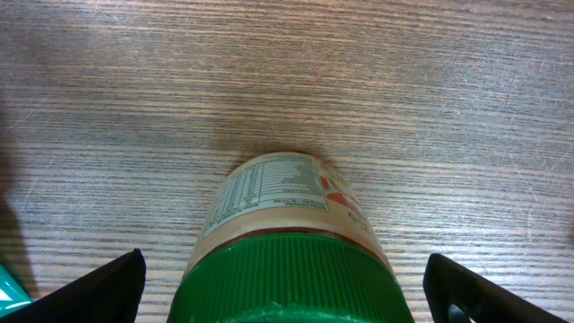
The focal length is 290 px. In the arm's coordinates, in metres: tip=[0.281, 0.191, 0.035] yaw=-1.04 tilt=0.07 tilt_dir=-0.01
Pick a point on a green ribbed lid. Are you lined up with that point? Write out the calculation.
Green ribbed lid: pixel (291, 278)
Going straight down, the gripper lands at: (281, 198)
Error right in the picture: about 0.001 m
Error up in the picture: about 0.023 m (measured in the arm's xy plane; from this camera angle, the point appears below the landing spot)
Picture right, in the arm's axes = (cos(yaw), sin(yaw)) = (cos(-1.04), sin(-1.04)) = (0.506, -0.862)
Picture up, in the arm's axes = (-sin(yaw), cos(yaw)) = (0.862, 0.506)
Move = error right * picture right + error up * picture up = 0.001 * (0.506, -0.862) + 0.023 * (0.862, 0.506) = (0.020, 0.011) m
New position = tip + move = (0.281, 0.191) + (0.020, 0.011) = (0.301, 0.202) m
Length of the move = sqrt(0.020^2 + 0.011^2) = 0.023 m
Lined up (within 0.02 m)? 0.023 >= 0.02, so no
